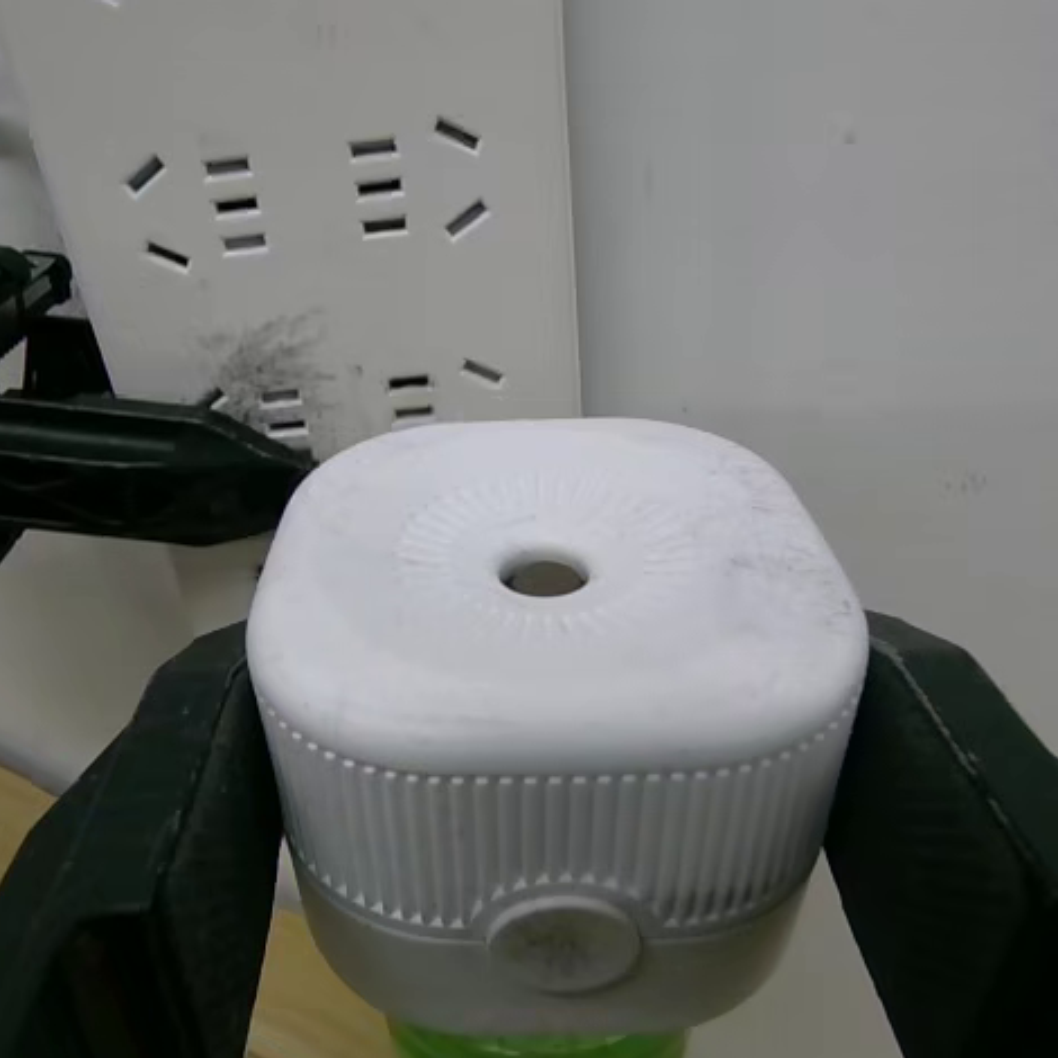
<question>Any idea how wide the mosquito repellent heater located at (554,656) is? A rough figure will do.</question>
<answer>About 2 inches, judging by the image.</answer>
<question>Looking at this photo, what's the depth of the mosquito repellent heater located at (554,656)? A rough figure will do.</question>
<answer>Maybe 3 inches.</answer>
